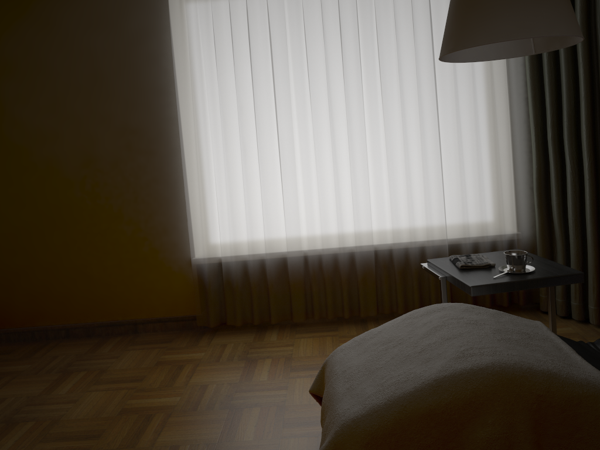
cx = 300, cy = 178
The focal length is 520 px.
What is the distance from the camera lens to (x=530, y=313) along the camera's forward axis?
3178 mm

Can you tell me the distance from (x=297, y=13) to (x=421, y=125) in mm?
1016

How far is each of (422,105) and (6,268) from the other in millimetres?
2910

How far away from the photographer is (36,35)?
131 inches

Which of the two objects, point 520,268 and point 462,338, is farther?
point 520,268

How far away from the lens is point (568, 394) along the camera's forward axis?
139 centimetres

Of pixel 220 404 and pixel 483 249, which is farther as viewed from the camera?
pixel 483 249

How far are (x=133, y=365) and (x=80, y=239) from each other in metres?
0.97

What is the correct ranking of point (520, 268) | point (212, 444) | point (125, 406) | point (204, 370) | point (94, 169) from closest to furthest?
point (212, 444) < point (520, 268) < point (125, 406) < point (204, 370) < point (94, 169)

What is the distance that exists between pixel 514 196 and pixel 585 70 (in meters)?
0.83

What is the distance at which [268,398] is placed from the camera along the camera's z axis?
2.40 m

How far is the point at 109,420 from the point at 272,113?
1.88 m

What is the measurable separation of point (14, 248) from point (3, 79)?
1.11m

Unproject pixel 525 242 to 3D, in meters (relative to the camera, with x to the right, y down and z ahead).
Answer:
(1.39, 0.40, 3.20)

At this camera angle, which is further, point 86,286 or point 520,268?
point 86,286

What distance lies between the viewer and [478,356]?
4.88 ft

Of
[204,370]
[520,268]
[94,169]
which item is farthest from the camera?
[94,169]

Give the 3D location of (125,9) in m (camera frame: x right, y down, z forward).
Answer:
(-1.11, -1.07, 3.29)

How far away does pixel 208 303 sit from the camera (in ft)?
10.8

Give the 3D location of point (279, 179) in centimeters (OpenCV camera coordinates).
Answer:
(-13, 0, 327)

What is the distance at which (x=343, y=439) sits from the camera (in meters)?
1.44

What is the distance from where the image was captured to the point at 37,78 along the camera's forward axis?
3351 mm

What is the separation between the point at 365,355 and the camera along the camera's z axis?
1793 mm
